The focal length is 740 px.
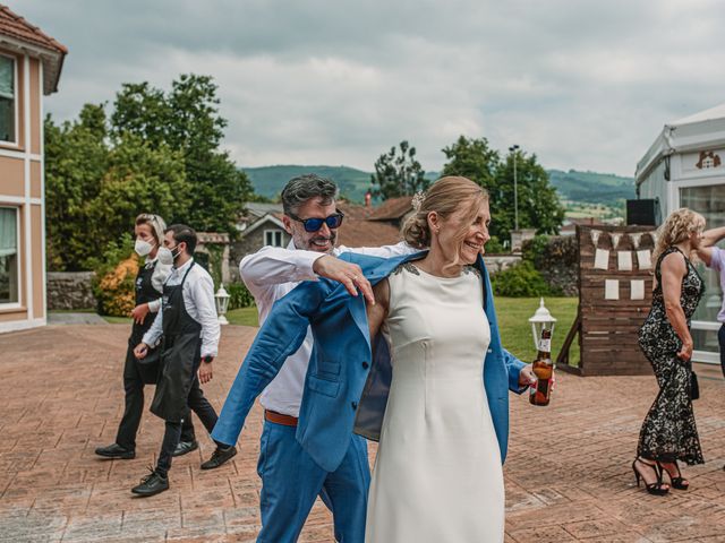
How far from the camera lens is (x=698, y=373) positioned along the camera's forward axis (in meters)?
10.7

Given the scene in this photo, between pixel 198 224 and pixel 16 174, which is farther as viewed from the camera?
pixel 198 224

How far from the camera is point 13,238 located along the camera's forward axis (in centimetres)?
1744

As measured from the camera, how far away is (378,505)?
8.63ft

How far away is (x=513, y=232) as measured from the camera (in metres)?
42.5

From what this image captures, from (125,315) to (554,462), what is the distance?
690 inches

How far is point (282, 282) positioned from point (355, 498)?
955 mm

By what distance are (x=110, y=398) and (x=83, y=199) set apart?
2007cm

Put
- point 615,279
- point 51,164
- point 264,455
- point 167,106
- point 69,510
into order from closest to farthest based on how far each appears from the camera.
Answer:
point 264,455
point 69,510
point 615,279
point 51,164
point 167,106

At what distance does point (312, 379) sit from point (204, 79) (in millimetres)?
47061

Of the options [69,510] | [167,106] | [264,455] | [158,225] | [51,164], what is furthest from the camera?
[167,106]

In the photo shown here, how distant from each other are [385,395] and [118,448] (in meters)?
4.27

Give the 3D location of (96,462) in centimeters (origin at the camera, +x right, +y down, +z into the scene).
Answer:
(-222, 160, 621)

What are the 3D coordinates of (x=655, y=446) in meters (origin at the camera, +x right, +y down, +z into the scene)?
(2.11, 1.26, 5.36)

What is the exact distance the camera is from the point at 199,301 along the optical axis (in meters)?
5.60

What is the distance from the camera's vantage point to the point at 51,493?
17.6 feet

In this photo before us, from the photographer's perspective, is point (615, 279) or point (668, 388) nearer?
point (668, 388)

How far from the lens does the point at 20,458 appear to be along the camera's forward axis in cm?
632

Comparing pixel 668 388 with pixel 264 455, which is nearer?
pixel 264 455

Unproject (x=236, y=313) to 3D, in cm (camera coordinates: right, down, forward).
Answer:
(-397, 134, 2336)

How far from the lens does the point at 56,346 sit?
45.9 ft

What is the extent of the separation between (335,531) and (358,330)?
105 centimetres

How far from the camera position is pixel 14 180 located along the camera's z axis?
56.3ft
